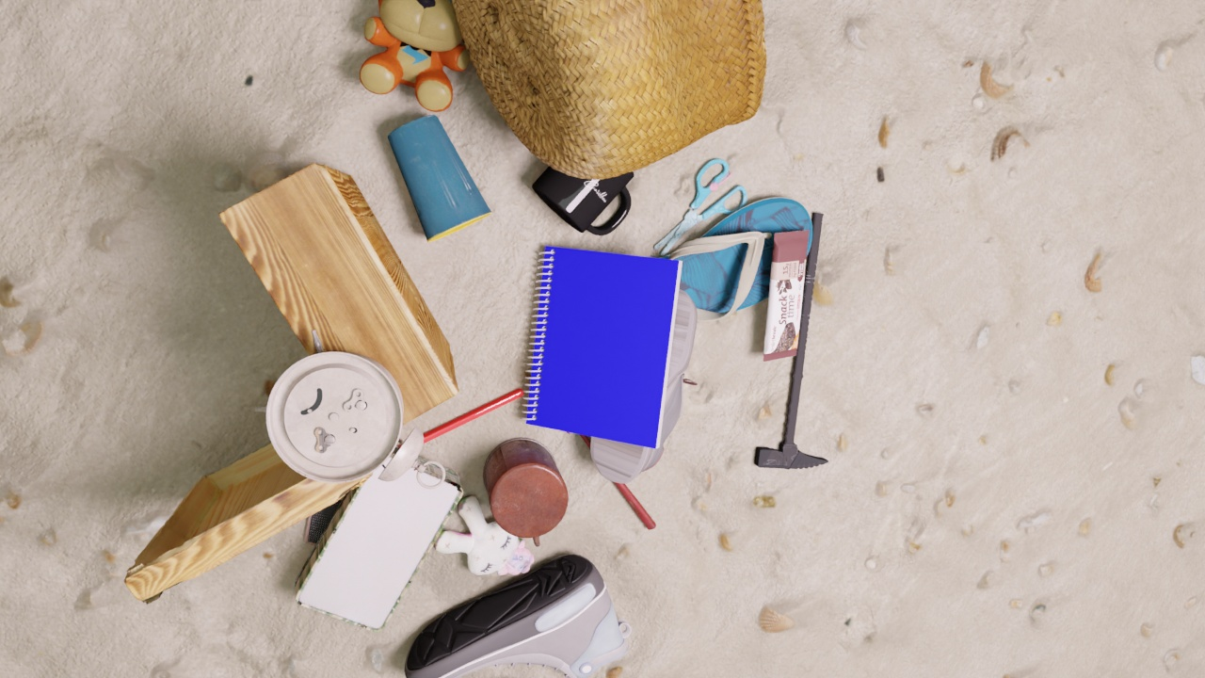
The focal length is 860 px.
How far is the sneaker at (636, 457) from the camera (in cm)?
101.9
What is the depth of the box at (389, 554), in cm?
99.5
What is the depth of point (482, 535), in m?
1.017
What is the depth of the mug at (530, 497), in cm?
100.1
